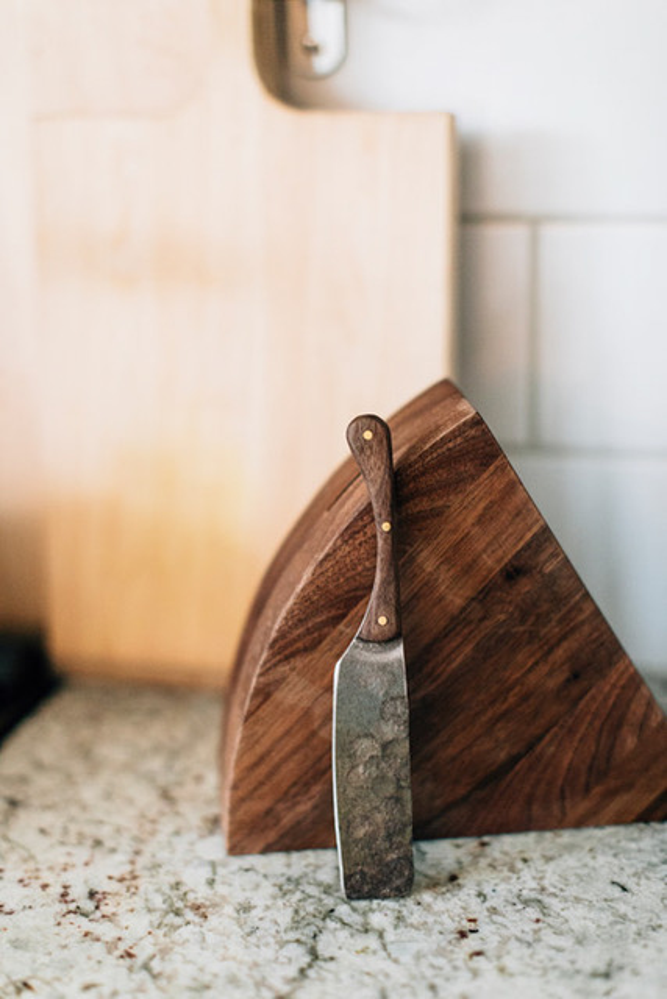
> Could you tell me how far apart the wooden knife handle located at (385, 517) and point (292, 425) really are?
21.1 cm
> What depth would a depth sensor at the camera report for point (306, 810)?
69.5 cm
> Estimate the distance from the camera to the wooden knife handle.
63.9 cm
